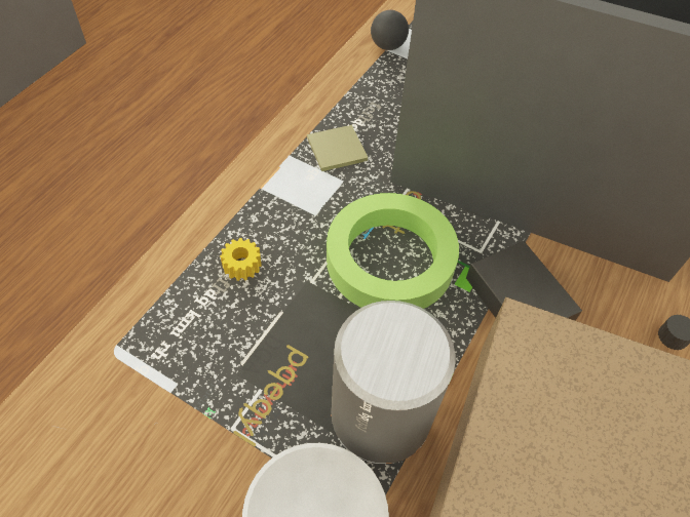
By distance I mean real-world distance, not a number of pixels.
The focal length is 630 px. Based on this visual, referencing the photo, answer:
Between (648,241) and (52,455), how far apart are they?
49.2 centimetres

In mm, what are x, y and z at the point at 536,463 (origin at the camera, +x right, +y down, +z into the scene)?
(114, 122, 380)

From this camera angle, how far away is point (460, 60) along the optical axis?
0.474 m

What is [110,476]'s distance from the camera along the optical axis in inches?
17.42

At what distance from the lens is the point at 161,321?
1.687 feet

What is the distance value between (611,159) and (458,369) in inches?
7.79

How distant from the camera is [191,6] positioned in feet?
6.715

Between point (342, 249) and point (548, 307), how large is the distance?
0.172 metres

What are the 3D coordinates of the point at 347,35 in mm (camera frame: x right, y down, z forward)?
(7, -699, 1985)

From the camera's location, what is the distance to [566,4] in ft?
1.343

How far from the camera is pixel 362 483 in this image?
16.85 inches

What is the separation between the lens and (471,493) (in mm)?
368

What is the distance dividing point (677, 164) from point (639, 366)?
6.03 inches

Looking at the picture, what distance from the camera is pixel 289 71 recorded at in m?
1.878

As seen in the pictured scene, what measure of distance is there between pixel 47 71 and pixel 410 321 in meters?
1.801

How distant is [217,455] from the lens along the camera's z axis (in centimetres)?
45.4

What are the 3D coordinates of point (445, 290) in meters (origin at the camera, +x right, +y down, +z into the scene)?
(0.084, 0.027, 0.538)
